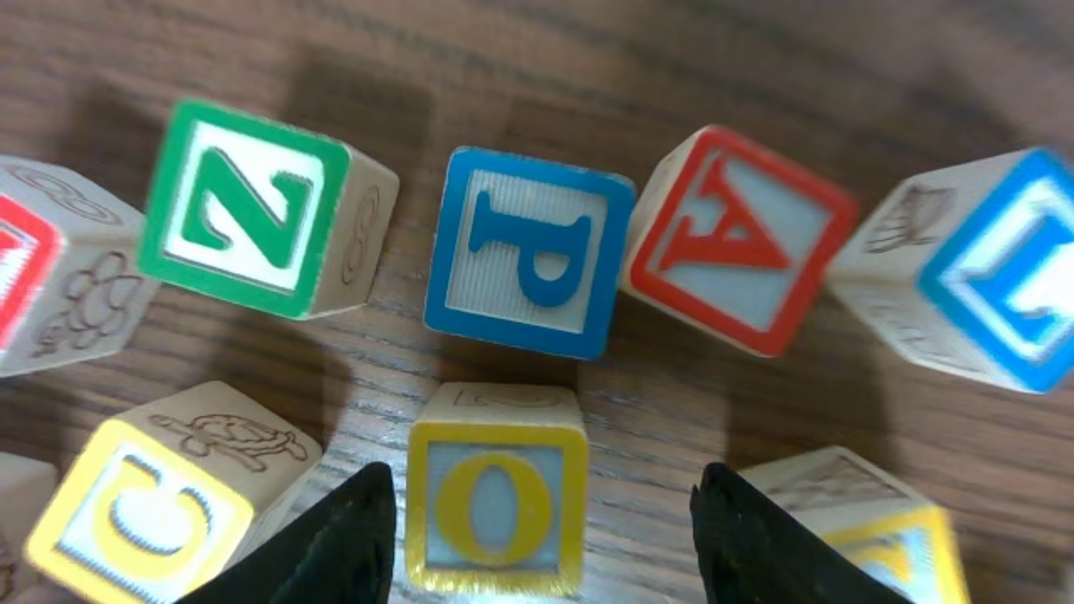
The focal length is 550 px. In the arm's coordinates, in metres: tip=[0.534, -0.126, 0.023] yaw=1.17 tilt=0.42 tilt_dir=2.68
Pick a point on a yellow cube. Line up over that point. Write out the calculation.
Yellow cube: pixel (497, 463)
Where the gripper would land: (535, 495)
Offset right in the picture ≈ -0.006 m
Offset up in the picture ≈ 0.007 m
Picture right, in the arm's axes = (cos(yaw), sin(yaw)) = (cos(1.17), sin(1.17)) = (0.390, 0.921)
Picture up, in the arm's axes = (-sin(yaw), cos(yaw)) = (-0.921, 0.390)
Move = offset right × picture right + offset up × picture up = -0.006 × (0.390, 0.921) + 0.007 × (-0.921, 0.390) = (-0.009, -0.003) m
Goal = tip + move = (0.534, -0.126) + (-0.009, -0.003) = (0.525, -0.129) m
Length of the move = √((-0.009)² + (-0.003)²) = 0.009 m
Lined up before the move (within 0.02 m)? 0.009 < 0.02, so yes
